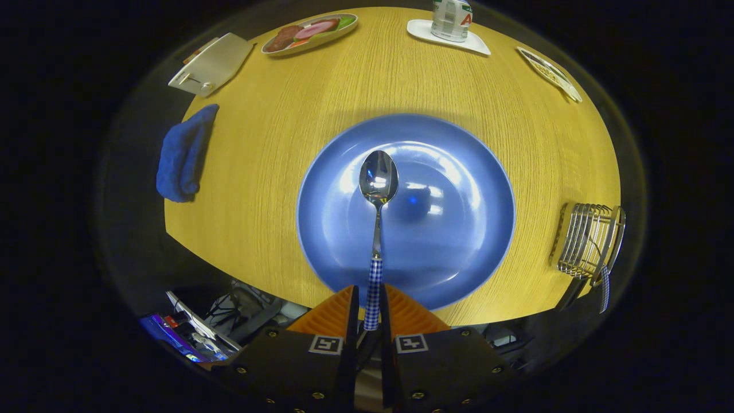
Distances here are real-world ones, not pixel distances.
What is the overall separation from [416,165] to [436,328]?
0.522 ft

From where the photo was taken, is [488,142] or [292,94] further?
[292,94]

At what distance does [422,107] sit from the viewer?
0.175m

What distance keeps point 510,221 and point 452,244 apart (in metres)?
0.066

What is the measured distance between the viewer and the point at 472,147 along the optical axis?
0.494 ft

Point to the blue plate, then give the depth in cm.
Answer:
(470, 229), 17.1 cm

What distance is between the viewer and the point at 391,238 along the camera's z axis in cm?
18.5

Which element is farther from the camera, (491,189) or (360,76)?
(360,76)

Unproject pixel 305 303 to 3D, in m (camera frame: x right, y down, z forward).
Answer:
(-0.086, 0.136, 0.212)

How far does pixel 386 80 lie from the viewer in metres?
0.178

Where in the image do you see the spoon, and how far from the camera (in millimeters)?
(378, 183), 169 millimeters

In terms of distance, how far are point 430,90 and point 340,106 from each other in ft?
0.368

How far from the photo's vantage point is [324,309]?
10.3 centimetres

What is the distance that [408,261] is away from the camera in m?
0.183

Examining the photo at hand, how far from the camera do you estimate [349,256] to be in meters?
0.189

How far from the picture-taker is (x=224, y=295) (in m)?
1.027

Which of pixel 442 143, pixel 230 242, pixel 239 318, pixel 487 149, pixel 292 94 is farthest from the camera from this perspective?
pixel 239 318

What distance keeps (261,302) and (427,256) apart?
1463 millimetres

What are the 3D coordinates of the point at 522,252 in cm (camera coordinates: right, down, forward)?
(18.4, 5.4, 17.0)

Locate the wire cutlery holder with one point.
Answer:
(588, 241)
